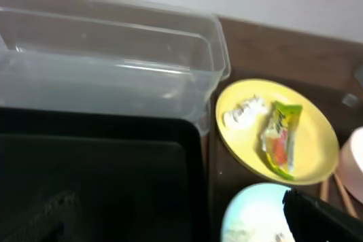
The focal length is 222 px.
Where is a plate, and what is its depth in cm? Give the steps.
Position in the image: (308, 160)
Edges: (220, 95), (333, 171)
Size in pixels = √((333 - 220)² + (171 - 95)²) = 136 px
Actual size ≈ 18.3 cm
Distance = focal length × actual size / size in pixels = 222 × 18.3 / 136 = 29.9 cm
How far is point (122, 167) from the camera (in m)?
0.263
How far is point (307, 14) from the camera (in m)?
0.531
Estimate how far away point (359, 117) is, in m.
0.396
